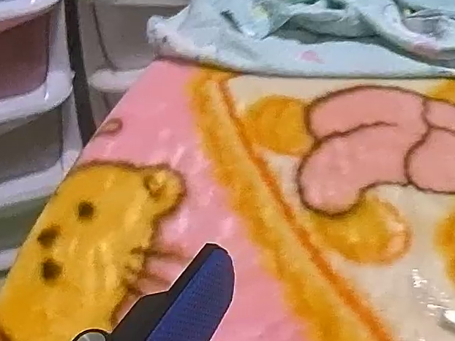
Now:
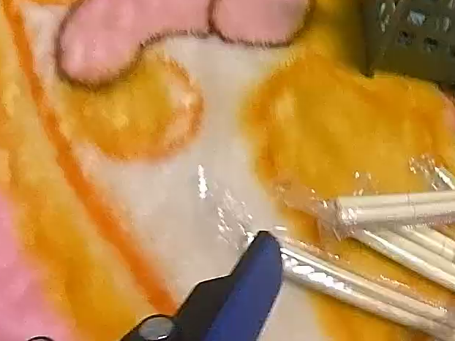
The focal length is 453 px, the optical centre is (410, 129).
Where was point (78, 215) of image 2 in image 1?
[331, 293]
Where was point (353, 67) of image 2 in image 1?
out of view
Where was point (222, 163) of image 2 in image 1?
[427, 268]
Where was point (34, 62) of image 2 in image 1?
[282, 194]
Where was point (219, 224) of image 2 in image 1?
[428, 304]
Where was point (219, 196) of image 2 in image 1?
[427, 287]
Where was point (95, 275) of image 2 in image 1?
[344, 329]
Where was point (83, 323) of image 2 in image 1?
out of view
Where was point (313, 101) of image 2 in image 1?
out of view
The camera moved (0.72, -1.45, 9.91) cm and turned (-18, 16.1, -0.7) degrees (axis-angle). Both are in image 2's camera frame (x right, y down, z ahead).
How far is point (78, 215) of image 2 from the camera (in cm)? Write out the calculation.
Same point in image 1: (331, 293)
Lens distortion: too large to triangulate
Depth ≈ 12.2 cm
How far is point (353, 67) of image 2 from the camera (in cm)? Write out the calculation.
Same point in image 1: out of view, so can't triangulate
Depth ≈ 22.9 cm
